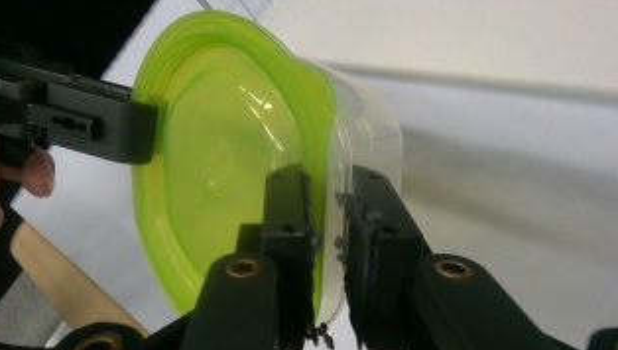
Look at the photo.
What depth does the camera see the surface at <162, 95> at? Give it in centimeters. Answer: 15.6 cm
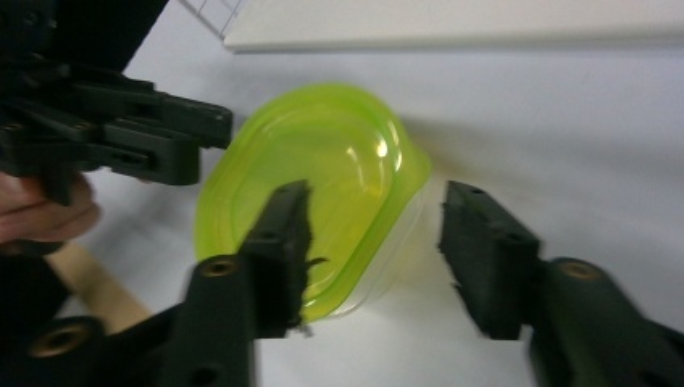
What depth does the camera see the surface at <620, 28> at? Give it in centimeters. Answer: 15.2 cm
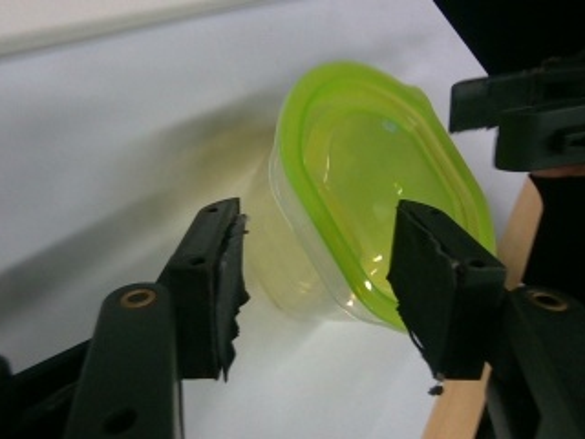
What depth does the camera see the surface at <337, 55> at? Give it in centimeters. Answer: 26.8 cm
